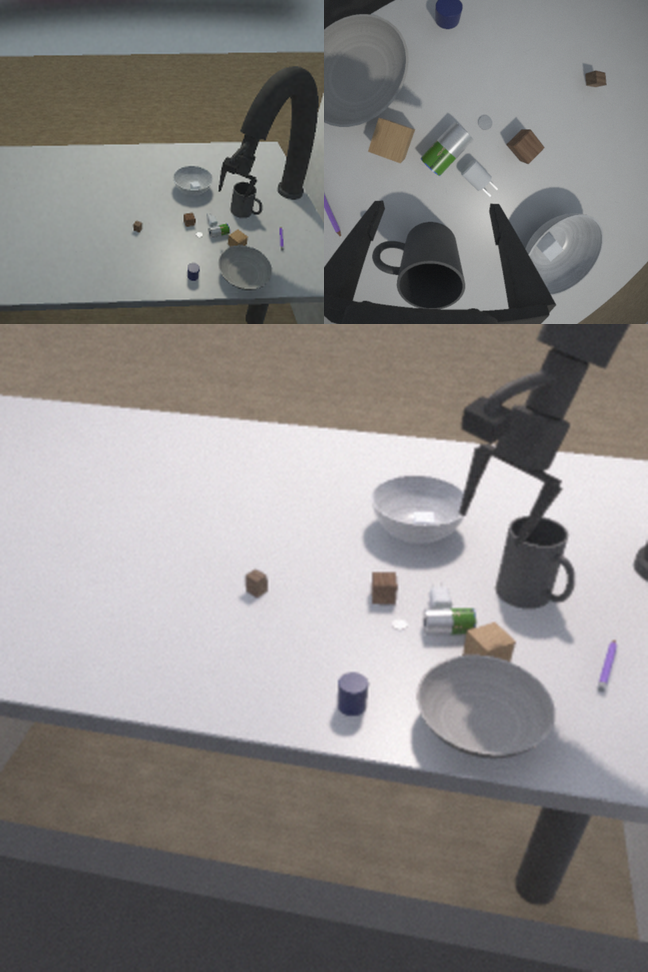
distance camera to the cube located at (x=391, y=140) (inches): 8.6
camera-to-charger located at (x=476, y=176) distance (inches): 10.5
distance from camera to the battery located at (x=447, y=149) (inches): 9.5
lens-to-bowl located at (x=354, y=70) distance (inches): 8.8
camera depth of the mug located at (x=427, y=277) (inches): 10.0
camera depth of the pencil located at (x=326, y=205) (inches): 9.3
